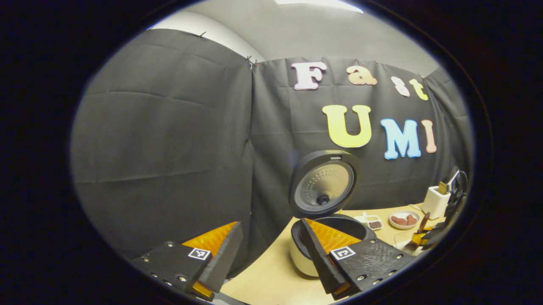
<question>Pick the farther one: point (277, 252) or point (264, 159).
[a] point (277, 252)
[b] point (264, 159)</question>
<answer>[b]</answer>
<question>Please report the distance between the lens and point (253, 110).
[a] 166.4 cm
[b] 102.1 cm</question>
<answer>[b]</answer>
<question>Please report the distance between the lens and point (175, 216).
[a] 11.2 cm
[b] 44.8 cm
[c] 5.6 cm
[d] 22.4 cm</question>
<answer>[b]</answer>
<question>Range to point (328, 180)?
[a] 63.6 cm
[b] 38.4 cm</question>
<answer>[b]</answer>
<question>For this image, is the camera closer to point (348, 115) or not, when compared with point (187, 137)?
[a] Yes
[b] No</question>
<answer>[b]</answer>
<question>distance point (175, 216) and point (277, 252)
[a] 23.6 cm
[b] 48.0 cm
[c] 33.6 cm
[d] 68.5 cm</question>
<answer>[b]</answer>
